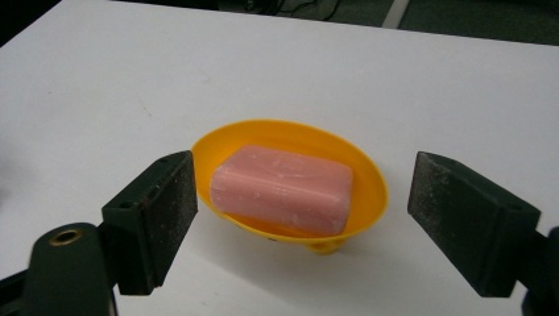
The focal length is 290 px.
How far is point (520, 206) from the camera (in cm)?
6.5
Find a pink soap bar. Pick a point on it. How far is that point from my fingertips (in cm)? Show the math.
Where the fingertips would meet: pixel (301, 174), depth: about 11.2 cm
Pink soap bar: pixel (282, 187), depth: about 15.0 cm
Ahead = object depth - fingertip depth = 15.0 - 11.2 = 3.8 cm
Right of the fingertips: about -0.7 cm
Down from the fingertips: about 0.9 cm
Total distance = sqrt(ahead^2 + right^2 + down^2) = sqrt(3.8^2 + (-0.7)^2 + 0.9^2) = 4.0 cm
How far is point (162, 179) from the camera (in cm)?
7.6
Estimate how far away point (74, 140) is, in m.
0.30
